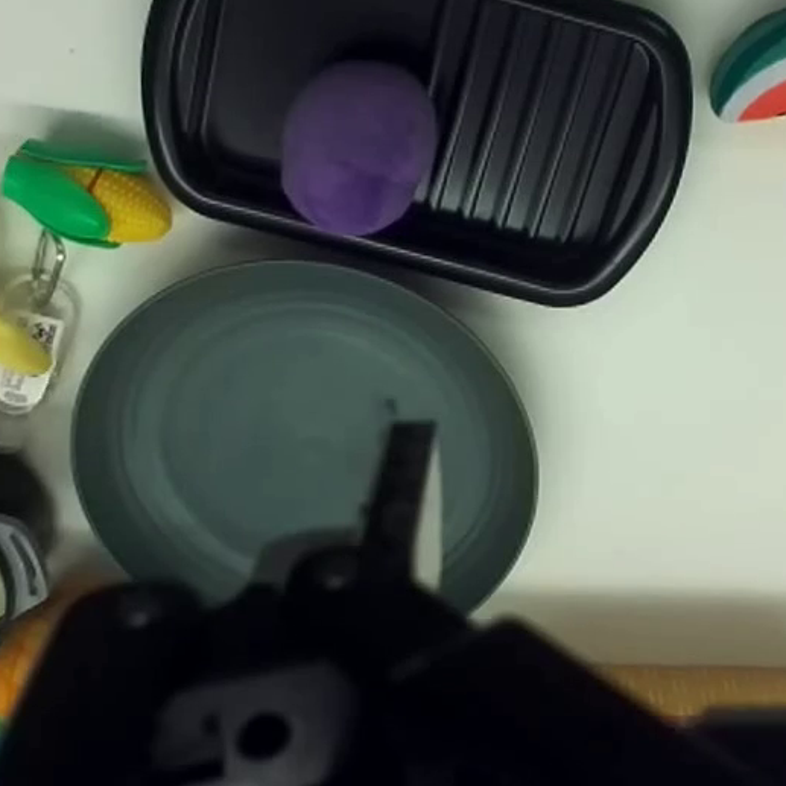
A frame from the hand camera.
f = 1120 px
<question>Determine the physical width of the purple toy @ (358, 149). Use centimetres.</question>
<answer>7.1</answer>
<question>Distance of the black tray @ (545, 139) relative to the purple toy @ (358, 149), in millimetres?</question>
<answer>97</answer>
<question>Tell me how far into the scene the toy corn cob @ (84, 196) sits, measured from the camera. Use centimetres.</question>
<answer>53.5</answer>
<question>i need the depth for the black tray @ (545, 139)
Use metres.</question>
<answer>0.546</answer>
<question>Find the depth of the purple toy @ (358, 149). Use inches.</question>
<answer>19.6</answer>
